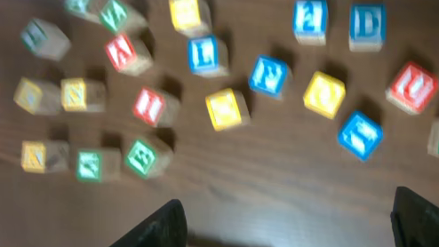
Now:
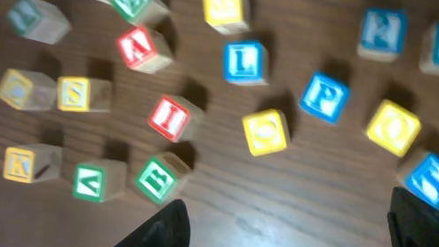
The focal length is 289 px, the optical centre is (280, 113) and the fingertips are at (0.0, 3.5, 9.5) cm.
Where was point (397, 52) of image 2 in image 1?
[322, 34]
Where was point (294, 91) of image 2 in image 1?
[250, 77]
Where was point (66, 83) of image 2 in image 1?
[67, 86]
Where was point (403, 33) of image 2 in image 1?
[326, 17]
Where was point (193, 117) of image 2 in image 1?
[169, 105]
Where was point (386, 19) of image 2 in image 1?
[311, 8]
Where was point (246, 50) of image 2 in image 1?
[205, 44]
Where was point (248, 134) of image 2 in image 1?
[211, 112]
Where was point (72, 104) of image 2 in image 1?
[73, 104]
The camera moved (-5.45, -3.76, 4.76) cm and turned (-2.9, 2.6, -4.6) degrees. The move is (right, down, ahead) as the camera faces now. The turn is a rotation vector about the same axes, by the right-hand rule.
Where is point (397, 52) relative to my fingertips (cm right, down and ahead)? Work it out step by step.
In image 1: (322, 34)
Lens distortion: small
Without the rotation = (322, 34) rotated by (2.9, -2.6, 4.6) degrees = (316, 22)
Disparity in x = 316 - 397 = -81 px
Pixels from centre = 316 - 280 = 36 px
Depth = (focal length · move right - pixels from centre · move ahead) / disparity = (289 · (-5.45) - 36 · 4.76) / (-81) = (-1575.05 - 171.36) / (-81) = -1746.41 / (-81) = 21.6 cm
Right of the camera = (x - centre x) · depth / focal length = (397 - 280) · 21.6 / 289 = 8.7 cm
Down from the camera = (y - centre y) · depth / focal length = (52 - 113) · 21.6 / 289 = -4.6 cm
Offset = (right, down, depth) - fingertips = (8.7, -4.6, 21.6) - (0.0, 3.5, 9.5) = (8.7, -8.1, 12.1) cm
Would closing now pinch that exact spot? no
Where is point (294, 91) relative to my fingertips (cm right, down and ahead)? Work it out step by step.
In image 1: (250, 77)
Lens distortion: small
Without the rotation = (250, 77) rotated by (2.9, -2.6, 4.6) degrees = (240, 59)
Disparity in x = 240 - 294 = -54 px
Pixels from centre = 240 - 280 = -40 px
Depth = (focal length · move right - pixels from centre · move ahead) / disparity = (289 · (-5.45) - (-40) · 4.76) / (-54) = (-1575.05 - (-190.4)) / (-54) = -1384.65 / (-54) = 25.6 cm
Right of the camera = (x - centre x) · depth / focal length = (294 - 280) · 25.6 / 289 = 1.2 cm
Down from the camera = (y - centre y) · depth / focal length = (91 - 113) · 25.6 / 289 = -1.9 cm
Offset = (right, down, depth) - fingertips = (1.2, -1.9, 25.6) - (0.0, 3.5, 9.5) = (1.2, -5.4, 16.1) cm
Would closing now pinch that exact spot? no
